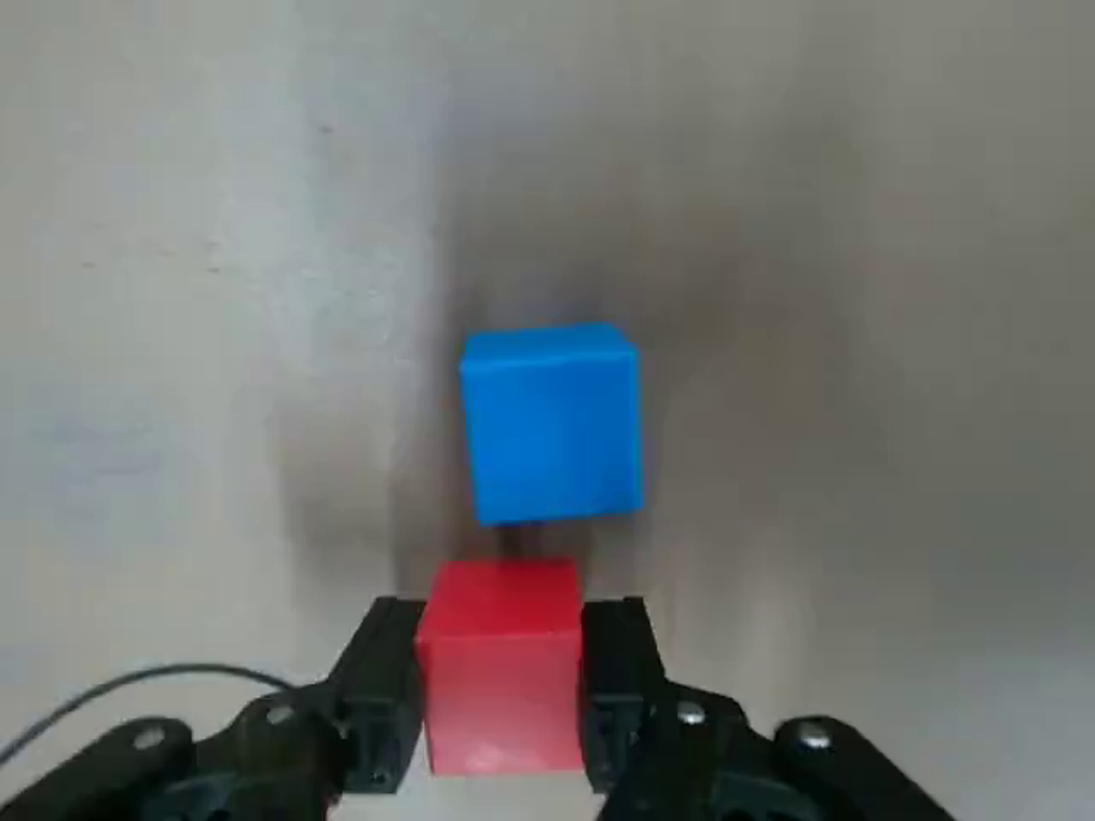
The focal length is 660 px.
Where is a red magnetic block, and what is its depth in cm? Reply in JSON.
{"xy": [500, 666], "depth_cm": 12.6}
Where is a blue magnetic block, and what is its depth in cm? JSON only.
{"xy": [551, 425], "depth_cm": 13.4}
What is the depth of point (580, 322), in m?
0.159
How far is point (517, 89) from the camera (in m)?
0.144
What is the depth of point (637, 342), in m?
0.162
